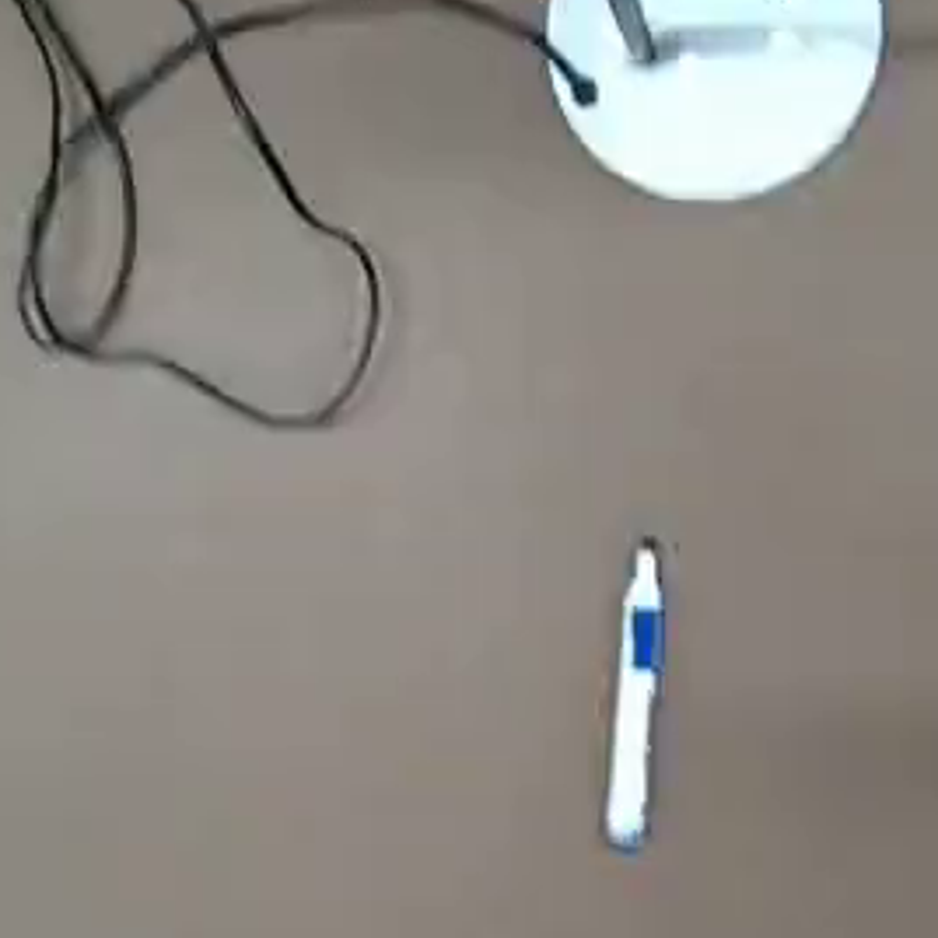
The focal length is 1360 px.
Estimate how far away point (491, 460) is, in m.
0.60
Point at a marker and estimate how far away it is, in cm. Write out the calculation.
Location: (645, 596)
Opposite edges: (623, 852), (649, 541)
Apparent size = √((649 − 623)² + (852 − 541)²) = 312 px
Physical size ≈ 13.6 cm
Distance = focal length × physical size / apparent size = 1360 × 13.6 / 312 = 59.3 cm
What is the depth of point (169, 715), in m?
0.62
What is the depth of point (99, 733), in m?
0.63
